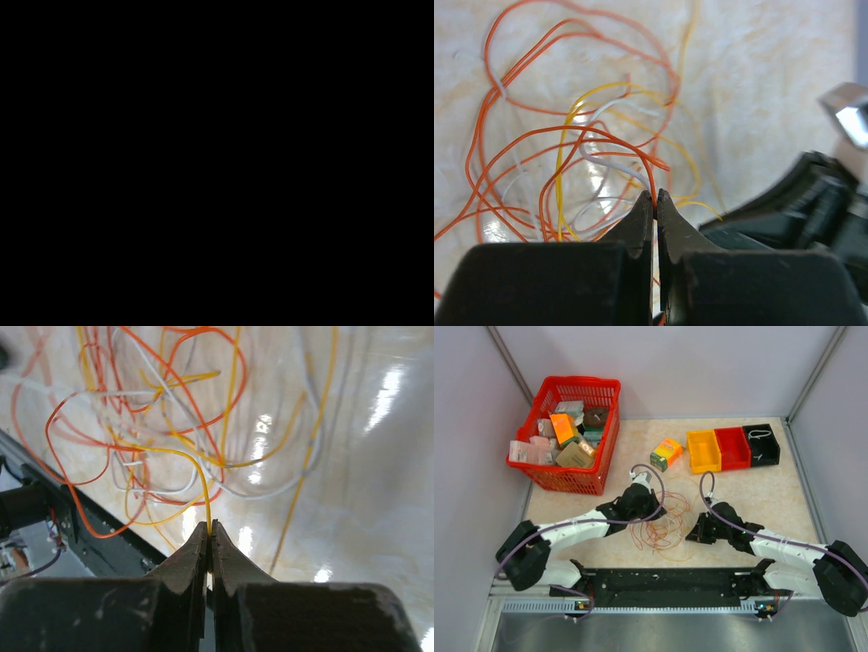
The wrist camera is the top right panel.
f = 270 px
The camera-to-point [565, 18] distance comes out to 19.5 cm.
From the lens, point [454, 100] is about 16.3 cm away.
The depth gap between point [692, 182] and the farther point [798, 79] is 10.0 cm.
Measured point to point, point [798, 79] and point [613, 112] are 30.9 cm apart.
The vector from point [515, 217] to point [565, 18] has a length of 15.1 cm.
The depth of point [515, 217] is 19.1 cm.
